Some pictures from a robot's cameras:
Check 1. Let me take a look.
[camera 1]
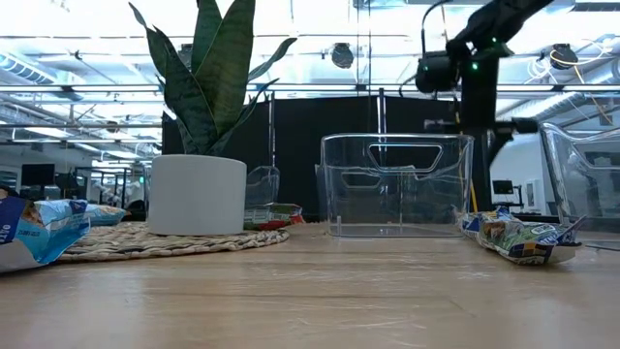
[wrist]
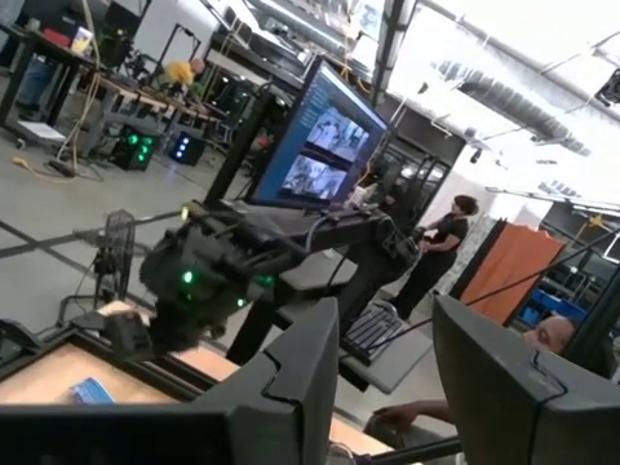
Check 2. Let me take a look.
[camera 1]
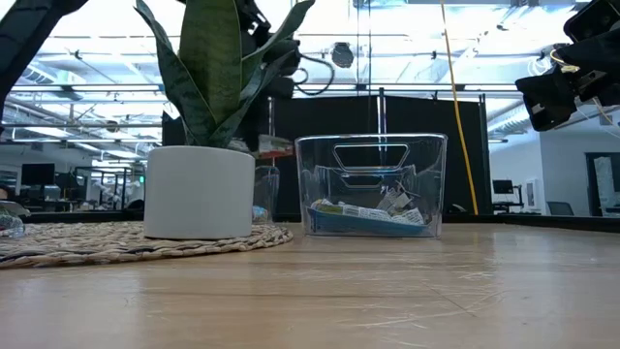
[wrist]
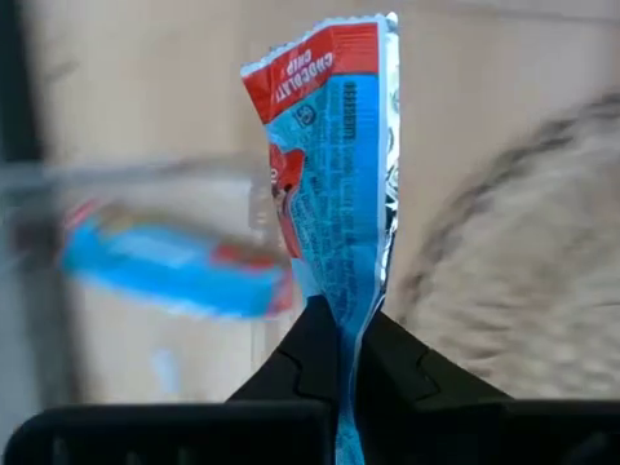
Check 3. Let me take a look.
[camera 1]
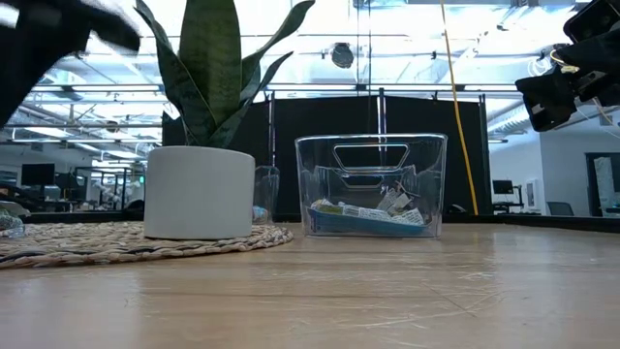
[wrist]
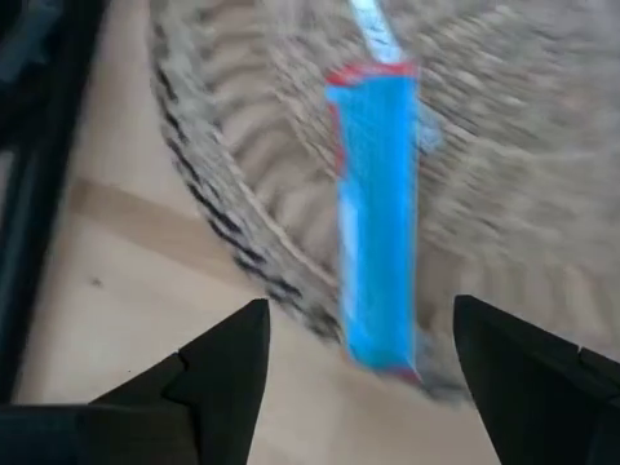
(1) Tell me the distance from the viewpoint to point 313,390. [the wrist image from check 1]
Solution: 6.8 cm.
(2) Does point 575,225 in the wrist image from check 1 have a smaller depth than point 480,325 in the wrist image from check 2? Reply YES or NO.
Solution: NO.
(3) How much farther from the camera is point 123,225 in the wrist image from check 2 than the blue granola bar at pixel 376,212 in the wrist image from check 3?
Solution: 7.3 cm.
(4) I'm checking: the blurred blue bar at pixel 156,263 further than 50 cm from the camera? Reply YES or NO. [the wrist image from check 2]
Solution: NO.
